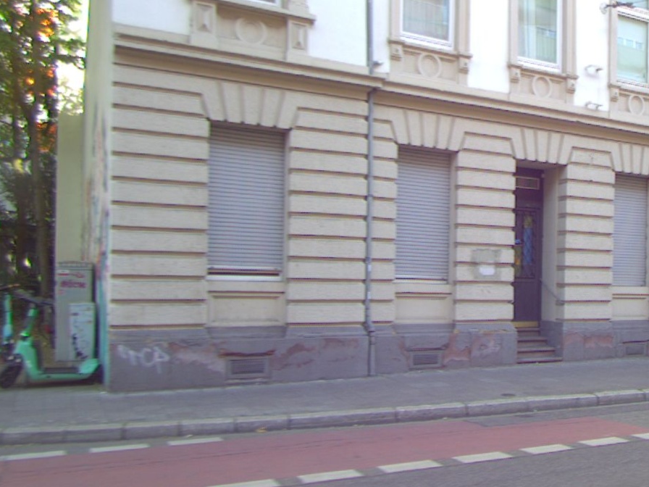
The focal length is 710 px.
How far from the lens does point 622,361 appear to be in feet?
38.4

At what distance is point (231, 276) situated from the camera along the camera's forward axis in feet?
34.7

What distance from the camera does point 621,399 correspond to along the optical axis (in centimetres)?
906

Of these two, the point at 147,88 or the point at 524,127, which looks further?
the point at 524,127

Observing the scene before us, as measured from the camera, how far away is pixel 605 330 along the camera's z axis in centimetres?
1267

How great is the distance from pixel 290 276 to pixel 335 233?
2.98ft

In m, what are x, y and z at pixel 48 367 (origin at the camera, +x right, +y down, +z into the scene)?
(-3.59, 1.61, 10.40)

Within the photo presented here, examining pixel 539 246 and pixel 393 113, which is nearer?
pixel 393 113

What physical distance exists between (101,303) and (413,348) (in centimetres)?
454

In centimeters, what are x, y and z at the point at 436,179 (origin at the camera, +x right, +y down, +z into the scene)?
(189, -105, 1199)

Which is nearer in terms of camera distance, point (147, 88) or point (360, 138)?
point (147, 88)

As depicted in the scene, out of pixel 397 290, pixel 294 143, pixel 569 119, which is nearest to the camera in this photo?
pixel 294 143

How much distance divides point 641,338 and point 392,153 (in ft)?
20.1

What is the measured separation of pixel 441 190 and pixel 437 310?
1953mm

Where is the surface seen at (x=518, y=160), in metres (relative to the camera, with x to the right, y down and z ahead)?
(3.54, -1.48, 12.76)

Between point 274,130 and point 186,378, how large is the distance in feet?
12.0

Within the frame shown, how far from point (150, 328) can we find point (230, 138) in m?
2.81

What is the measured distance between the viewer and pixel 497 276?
12008 millimetres

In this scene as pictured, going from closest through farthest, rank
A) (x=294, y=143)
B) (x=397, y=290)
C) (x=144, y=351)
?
(x=144, y=351)
(x=294, y=143)
(x=397, y=290)

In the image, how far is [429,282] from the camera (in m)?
11.7

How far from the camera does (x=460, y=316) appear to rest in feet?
38.5

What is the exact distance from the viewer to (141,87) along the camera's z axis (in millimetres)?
10185

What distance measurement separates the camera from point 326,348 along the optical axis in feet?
35.4
